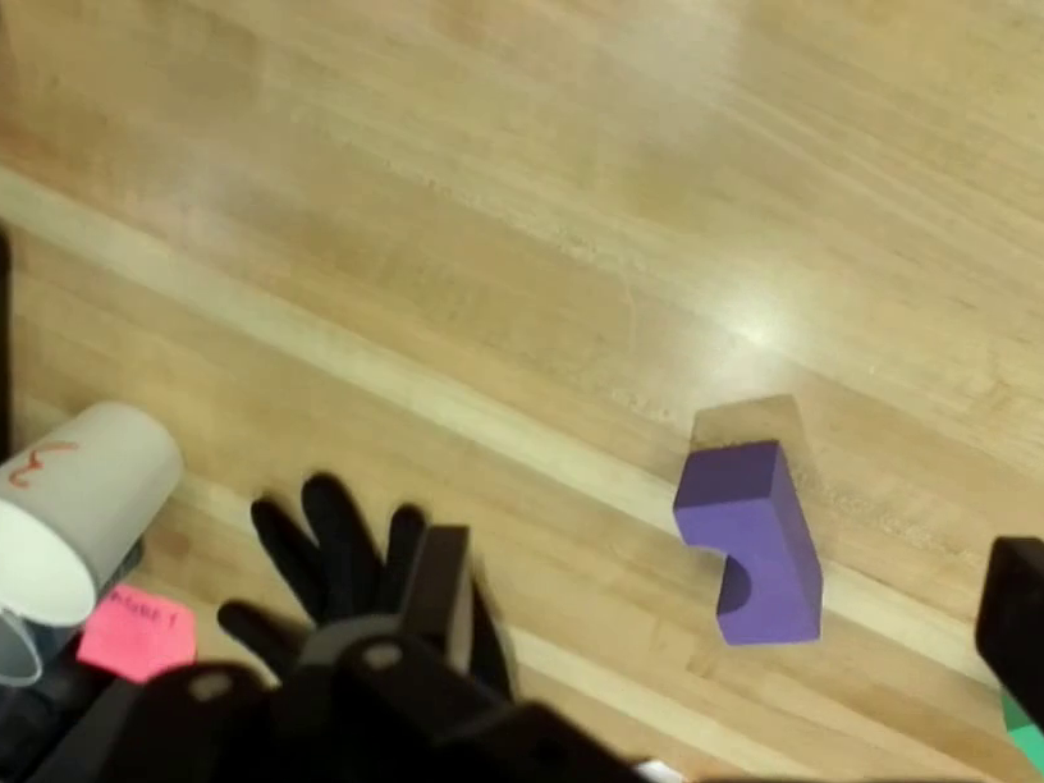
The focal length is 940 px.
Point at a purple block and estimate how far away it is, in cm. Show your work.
Location: (741, 520)
Edges: (718, 450), (781, 643)
Apparent span = sqrt((781 - 718)**2 + (643 - 450)**2) = 203 px
Real span ~ 8.2 cm
Depth = focal length * real span / apparent span = 940 * 8.2 / 203 = 38.0 cm
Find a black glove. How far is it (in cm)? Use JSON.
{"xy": [348, 584], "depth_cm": 47.2}
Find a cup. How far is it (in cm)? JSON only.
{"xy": [36, 532], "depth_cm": 40.9}
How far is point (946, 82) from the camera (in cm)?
27.6
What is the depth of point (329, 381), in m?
0.42
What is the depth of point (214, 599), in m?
0.56
